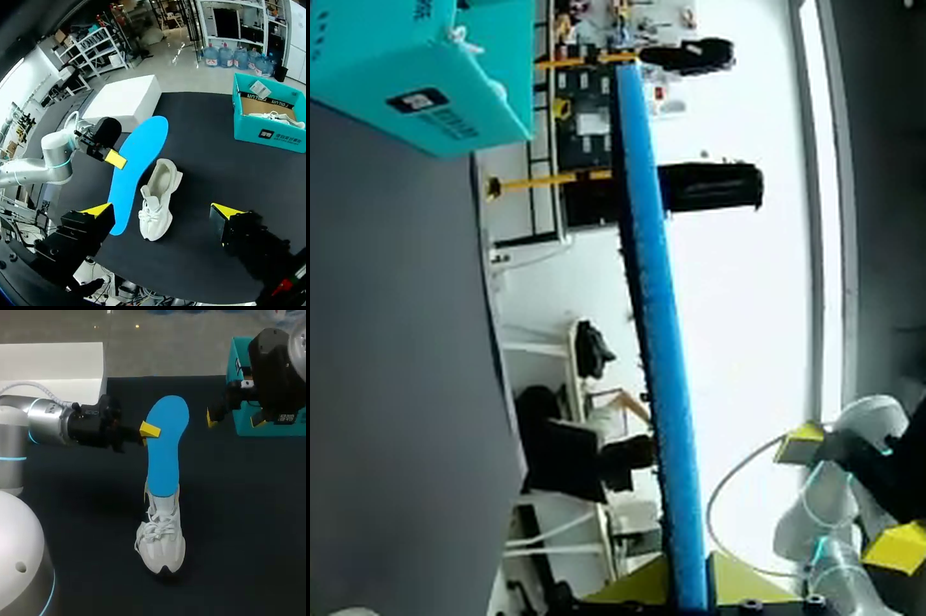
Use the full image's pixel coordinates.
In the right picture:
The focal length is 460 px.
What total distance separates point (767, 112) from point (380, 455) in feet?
11.218

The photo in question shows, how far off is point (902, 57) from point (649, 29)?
1.891 m

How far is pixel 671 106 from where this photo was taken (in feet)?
10.076

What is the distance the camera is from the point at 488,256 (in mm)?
965

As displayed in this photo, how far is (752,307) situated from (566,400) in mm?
1495

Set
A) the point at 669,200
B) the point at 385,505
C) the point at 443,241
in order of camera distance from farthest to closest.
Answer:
1. the point at 669,200
2. the point at 443,241
3. the point at 385,505

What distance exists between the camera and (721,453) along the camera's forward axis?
11.167 feet

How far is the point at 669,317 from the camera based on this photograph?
8.5 cm

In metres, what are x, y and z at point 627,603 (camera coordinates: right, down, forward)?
(0.000, 0.060, 0.081)

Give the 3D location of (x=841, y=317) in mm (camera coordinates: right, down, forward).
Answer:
(1540, 37, 2935)

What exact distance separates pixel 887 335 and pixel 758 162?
1585 millimetres

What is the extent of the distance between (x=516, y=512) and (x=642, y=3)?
4.038 meters

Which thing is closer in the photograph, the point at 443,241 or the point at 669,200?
the point at 443,241

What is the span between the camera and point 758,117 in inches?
122.91

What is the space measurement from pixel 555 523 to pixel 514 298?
1841 millimetres

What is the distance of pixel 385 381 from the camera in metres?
0.466

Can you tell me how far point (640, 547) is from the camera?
303.0 centimetres

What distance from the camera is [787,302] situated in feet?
10.859

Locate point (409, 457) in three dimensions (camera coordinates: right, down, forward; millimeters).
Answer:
(-254, 165, 489)

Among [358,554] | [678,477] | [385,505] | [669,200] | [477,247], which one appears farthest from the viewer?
[669,200]

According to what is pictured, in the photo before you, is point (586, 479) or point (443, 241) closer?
point (443, 241)

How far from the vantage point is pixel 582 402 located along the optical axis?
2.814m

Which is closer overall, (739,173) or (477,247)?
(477,247)
